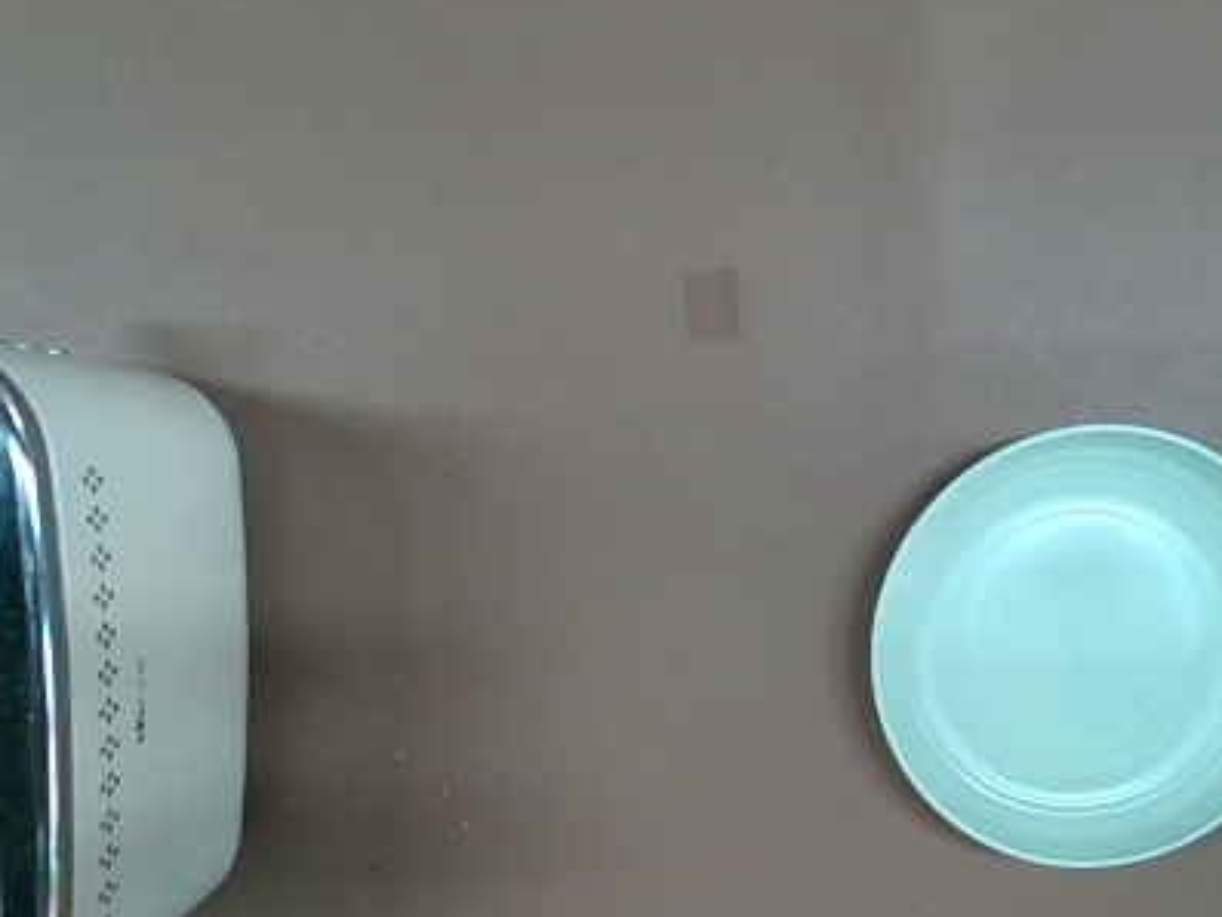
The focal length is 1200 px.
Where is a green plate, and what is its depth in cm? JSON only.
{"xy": [1100, 616], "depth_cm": 54.2}
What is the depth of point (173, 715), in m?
0.458
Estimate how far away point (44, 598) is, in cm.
37.2
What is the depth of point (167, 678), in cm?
45.0
